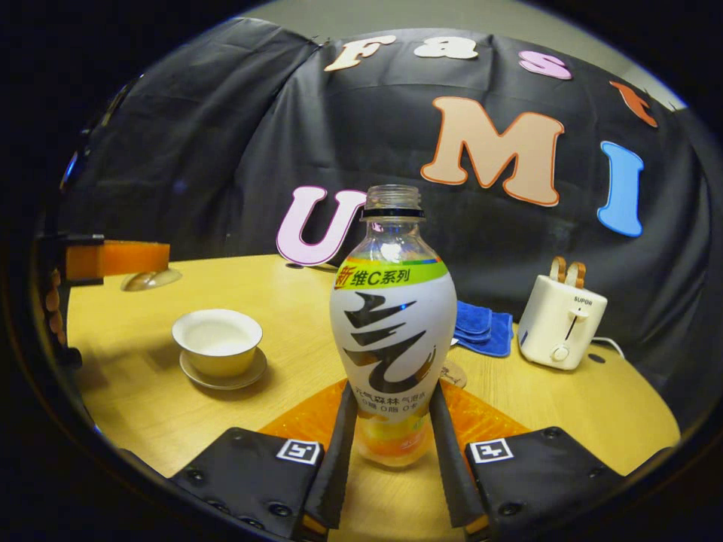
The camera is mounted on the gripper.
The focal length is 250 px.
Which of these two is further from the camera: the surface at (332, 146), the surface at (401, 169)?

surface at (332, 146)

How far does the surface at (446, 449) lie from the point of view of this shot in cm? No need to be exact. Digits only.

6

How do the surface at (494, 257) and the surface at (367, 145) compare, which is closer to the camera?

surface at (494, 257)

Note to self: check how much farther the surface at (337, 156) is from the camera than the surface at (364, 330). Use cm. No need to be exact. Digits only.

68

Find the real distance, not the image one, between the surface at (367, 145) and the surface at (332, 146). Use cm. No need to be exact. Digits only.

16

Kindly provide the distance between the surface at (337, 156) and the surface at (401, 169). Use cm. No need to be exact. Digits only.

27

